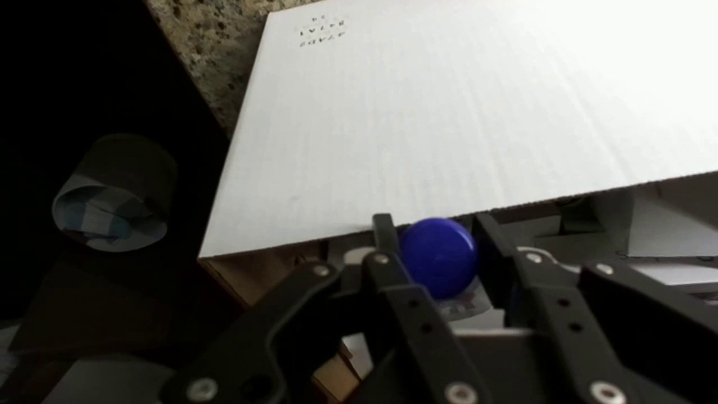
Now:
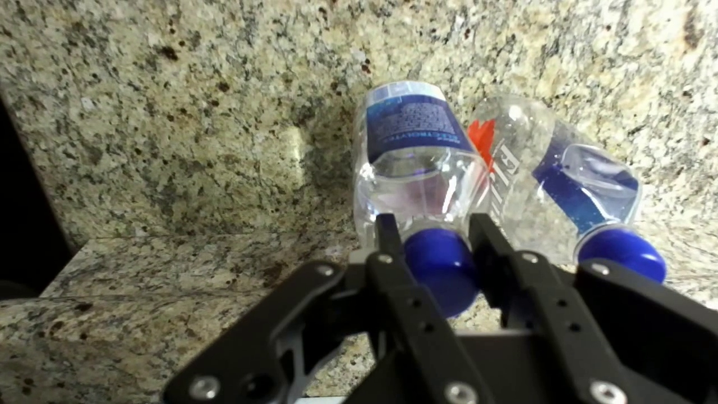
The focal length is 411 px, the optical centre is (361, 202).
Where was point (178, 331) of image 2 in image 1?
out of view
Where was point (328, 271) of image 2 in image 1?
on the gripper
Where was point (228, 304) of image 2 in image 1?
out of view
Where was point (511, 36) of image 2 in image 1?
out of view
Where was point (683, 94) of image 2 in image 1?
out of view
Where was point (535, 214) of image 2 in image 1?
out of view
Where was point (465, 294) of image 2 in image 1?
moved
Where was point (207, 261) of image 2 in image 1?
out of view
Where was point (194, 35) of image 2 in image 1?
out of view
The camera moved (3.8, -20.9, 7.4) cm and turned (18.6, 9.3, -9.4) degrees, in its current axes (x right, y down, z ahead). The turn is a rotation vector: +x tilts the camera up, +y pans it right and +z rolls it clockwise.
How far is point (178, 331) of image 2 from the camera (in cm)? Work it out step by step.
Same point in image 1: out of view, so can't triangulate
Depth by eye ~ 27.0 cm
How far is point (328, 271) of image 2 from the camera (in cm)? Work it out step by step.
Same point in image 1: it moves with the camera, so can't triangulate
Depth by eye ~ 11.8 cm
